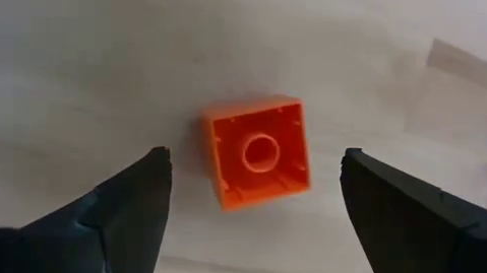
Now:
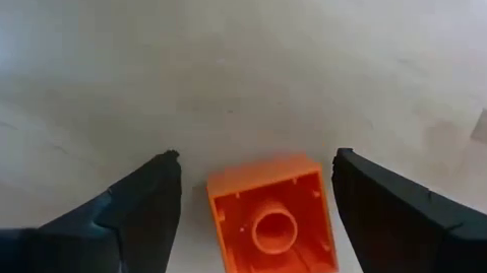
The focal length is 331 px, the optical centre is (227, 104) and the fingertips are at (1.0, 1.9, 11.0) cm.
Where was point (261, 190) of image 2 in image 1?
[251, 116]
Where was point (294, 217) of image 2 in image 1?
[277, 141]
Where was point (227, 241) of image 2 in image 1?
[221, 160]
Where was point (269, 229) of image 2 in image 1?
[256, 152]
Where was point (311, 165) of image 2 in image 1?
[292, 99]
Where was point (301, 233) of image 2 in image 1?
[282, 156]
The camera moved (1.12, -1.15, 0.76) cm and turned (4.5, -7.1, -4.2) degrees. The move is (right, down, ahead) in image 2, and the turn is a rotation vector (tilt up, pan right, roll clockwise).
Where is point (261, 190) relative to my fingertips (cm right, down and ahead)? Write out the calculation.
Match in image 1: (251, 116)
Lens distortion: small
Corrected for the turn = (251, 116) rotated by (-4.5, 7.1, 4.2) degrees = (291, 146)
Parallax in y = 146 - 190 = -44 px
Pixels from centre = 146 - 104 = 42 px
Depth = (focal length * move down - pixels from centre * move ahead) / parallax = (331 * (-1.15) - 42 * 0.76) / (-44) = (-380.65 - 31.92) / (-44) = -412.57 / (-44) = 9.4 cm
Right of the camera = (x - centre x) * depth / focal length = (261 - 227) * 9.4 / 331 = 1.0 cm
Down from the camera = (y - centre y) * depth / focal length = (190 - 104) * 9.4 / 331 = 2.4 cm
Offset = (right, down, depth) - fingertips = (1.0, 2.4, 9.4) - (1.0, 1.9, 11.0) = (0.0, 0.5, -1.6) cm
Between the fingers? yes
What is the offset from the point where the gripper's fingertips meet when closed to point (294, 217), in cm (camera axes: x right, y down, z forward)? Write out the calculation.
Match in image 1: (277, 141)
Lens distortion: small
Corrected for the turn = (277, 141) rotated by (-4.5, 7.1, 4.2) degrees = (317, 174)
Parallax in y = 174 - 217 = -43 px
Pixels from centre = 174 - 104 = 70 px
Depth = (focal length * move down - pixels from centre * move ahead) / parallax = (331 * (-1.15) - 70 * 0.76) / (-43) = (-380.65 - 53.2) / (-43) = -433.85 / (-43) = 10.1 cm
Right of the camera = (x - centre x) * depth / focal length = (294 - 227) * 10.1 / 331 = 2.0 cm
Down from the camera = (y - centre y) * depth / focal length = (217 - 104) * 10.1 / 331 = 3.4 cm
Offset = (right, down, depth) - fingertips = (2.0, 3.4, 10.1) - (1.0, 1.9, 11.0) = (1.0, 1.5, -0.9) cm
Between the fingers? maybe
